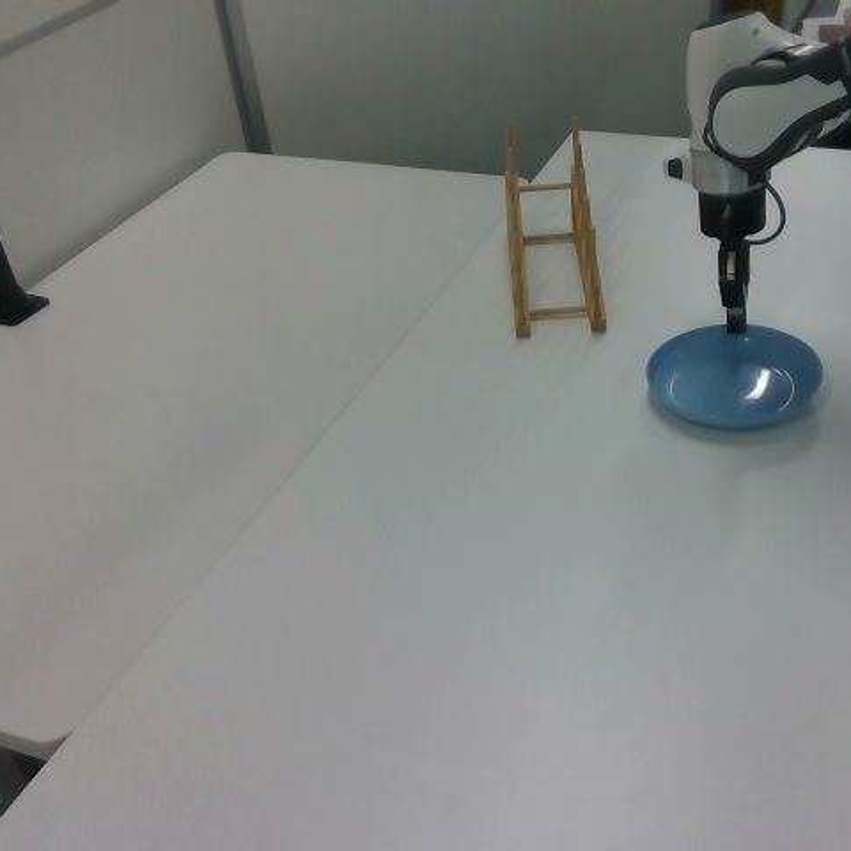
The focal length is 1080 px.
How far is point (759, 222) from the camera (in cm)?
122.8
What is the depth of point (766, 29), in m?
1.12
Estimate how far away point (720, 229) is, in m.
1.23
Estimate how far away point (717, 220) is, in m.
1.23
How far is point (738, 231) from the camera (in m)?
1.22
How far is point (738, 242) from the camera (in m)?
1.23
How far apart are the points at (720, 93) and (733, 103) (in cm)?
2.4
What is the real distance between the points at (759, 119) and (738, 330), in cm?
33.0
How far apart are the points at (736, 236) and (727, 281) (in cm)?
5.1
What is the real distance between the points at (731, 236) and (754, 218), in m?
0.03
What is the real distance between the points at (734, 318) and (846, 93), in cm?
35.6
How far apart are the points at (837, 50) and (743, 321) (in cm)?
38.9
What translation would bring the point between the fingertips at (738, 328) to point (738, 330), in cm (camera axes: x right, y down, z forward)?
-0.2, 0.3, -0.9
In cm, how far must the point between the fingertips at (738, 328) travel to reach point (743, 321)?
1.8
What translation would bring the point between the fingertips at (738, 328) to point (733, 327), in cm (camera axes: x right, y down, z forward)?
-1.0, -0.1, -1.7
